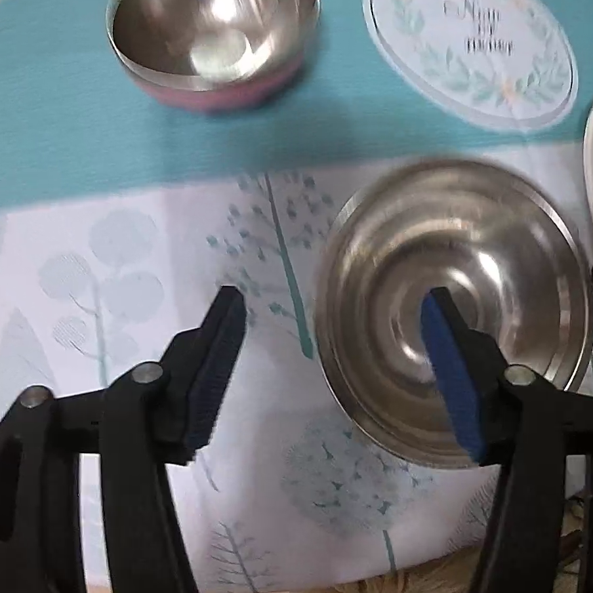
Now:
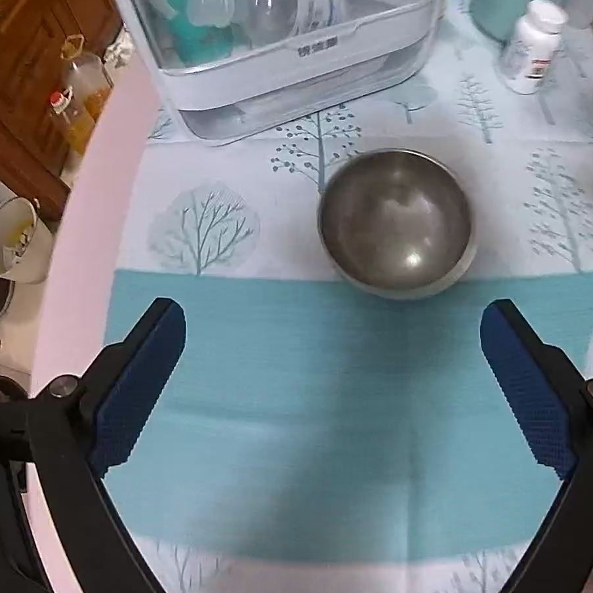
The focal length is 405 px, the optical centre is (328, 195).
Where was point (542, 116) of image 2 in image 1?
out of view
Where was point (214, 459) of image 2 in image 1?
[0, 110]
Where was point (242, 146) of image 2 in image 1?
out of view
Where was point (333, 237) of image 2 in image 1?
out of view
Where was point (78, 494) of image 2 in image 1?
on the gripper
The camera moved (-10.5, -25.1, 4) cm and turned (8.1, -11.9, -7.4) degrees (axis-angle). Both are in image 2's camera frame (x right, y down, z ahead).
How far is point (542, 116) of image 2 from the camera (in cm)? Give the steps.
In image 1: out of view, so can't triangulate
Estimated depth ~ 38.5 cm
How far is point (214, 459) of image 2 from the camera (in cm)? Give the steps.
In image 1: (0, 110)
Lens distortion: too large to triangulate
Estimated depth ~ 24.3 cm
